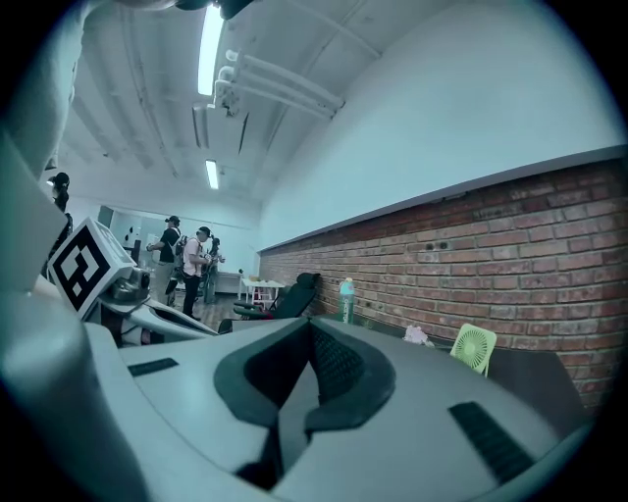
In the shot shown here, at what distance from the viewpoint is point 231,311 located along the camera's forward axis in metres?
2.823

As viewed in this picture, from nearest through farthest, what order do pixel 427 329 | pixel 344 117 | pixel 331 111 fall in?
pixel 427 329 < pixel 344 117 < pixel 331 111

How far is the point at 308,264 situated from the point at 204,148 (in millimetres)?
2654

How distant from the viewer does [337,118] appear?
134.9 centimetres

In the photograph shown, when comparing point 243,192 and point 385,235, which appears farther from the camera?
point 243,192

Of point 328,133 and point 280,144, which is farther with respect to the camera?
point 280,144

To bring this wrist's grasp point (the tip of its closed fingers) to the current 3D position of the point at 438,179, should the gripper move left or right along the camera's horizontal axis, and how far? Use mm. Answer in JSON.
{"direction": "right", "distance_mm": 576}

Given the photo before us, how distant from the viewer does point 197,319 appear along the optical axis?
2.086m

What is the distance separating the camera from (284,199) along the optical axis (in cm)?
257.1

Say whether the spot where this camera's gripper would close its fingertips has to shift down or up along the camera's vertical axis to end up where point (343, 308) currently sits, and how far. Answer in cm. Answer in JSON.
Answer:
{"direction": "down", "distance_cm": 26.0}

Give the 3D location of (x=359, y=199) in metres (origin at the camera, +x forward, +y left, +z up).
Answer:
(0.971, -0.321, 0.340)

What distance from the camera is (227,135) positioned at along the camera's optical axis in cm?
172.1

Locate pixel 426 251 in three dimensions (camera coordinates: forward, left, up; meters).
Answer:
(0.673, -0.598, -0.015)

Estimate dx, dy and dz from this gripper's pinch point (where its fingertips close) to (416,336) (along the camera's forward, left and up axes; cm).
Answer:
(32.5, -38.6, -27.1)

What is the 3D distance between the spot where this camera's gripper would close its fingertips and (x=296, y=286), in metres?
1.574

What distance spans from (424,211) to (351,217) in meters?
0.471

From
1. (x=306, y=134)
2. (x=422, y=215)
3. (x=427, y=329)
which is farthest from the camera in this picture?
(x=306, y=134)

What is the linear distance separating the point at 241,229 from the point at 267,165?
89.82 inches

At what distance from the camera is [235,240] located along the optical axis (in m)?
4.335

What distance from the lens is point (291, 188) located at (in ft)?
7.521

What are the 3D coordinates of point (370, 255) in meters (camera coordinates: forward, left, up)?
(1.006, -0.404, -0.048)

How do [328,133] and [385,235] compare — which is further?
[328,133]

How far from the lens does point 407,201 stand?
682mm

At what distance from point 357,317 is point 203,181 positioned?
5406mm

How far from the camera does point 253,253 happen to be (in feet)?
14.993

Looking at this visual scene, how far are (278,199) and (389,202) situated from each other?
2.610m

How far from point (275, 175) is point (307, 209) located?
2336 mm
